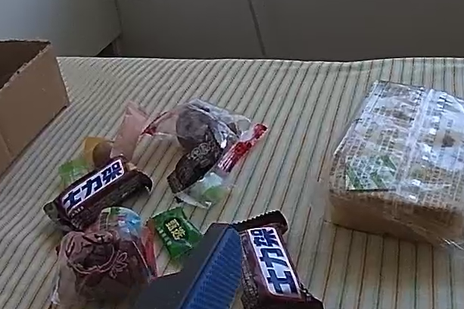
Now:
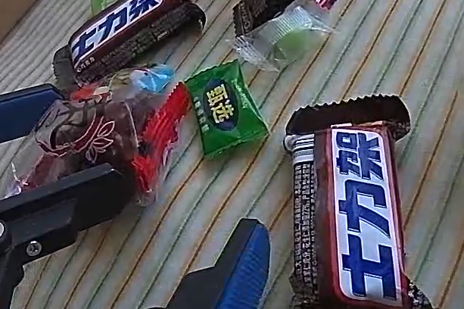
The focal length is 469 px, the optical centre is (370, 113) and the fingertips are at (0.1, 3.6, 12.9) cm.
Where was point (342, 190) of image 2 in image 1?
[259, 252]
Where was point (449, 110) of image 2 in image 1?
[307, 217]
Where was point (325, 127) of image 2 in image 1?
[243, 229]
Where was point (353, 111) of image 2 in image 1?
[256, 222]
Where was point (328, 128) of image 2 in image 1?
[244, 229]
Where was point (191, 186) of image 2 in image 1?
[166, 274]
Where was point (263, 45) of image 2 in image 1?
[195, 195]
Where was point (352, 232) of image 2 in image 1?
[269, 268]
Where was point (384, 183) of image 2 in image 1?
[280, 247]
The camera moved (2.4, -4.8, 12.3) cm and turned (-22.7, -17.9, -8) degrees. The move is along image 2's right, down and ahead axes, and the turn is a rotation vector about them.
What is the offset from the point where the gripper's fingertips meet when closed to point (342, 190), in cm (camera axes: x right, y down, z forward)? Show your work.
Match in image 1: (259, 252)
Lens distortion: too large to triangulate
Depth by eye ≈ 12.4 cm
Right of the camera = (x - centre x) × depth / focal length = (342 - 370) × 12.4 / 469 = -0.7 cm
Down from the camera = (y - centre y) × depth / focal length = (190 - 113) × 12.4 / 469 = 2.0 cm
Offset = (right, down, depth) - fingertips = (-0.7, 2.0, 12.4) - (0.1, 3.6, 12.9) = (-0.8, -1.6, -0.5) cm
Between the fingers? maybe
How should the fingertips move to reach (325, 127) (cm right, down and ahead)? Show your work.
Match in image 1: (243, 229)
Lens distortion: too large to triangulate
Depth by eye ≈ 14.2 cm
Right of the camera = (x - centre x) × depth / focal length = (325 - 370) × 14.2 / 469 = -1.4 cm
Down from the camera = (y - centre y) × depth / focal length = (127 - 113) × 14.2 / 469 = 0.4 cm
Offset = (right, down, depth) - fingertips = (-1.4, 0.4, 14.2) - (0.1, 3.6, 12.9) = (-1.5, -3.2, 1.3) cm
Between the fingers? no
